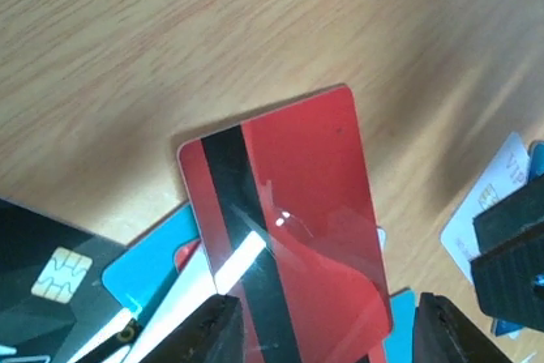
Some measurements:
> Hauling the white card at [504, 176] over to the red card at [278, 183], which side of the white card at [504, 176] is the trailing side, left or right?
right
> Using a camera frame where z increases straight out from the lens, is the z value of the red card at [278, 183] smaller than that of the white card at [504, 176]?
yes
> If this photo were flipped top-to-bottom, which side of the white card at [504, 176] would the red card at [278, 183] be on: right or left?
left
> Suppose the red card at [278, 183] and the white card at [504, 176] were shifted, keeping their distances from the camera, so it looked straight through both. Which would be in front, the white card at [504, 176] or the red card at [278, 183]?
the red card
